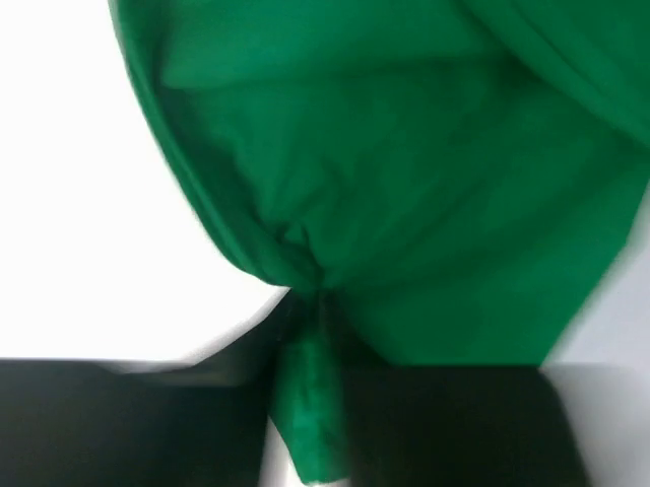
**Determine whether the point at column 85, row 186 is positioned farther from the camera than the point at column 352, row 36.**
yes

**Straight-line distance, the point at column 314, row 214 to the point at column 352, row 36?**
5.7cm

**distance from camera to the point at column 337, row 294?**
14.3cm

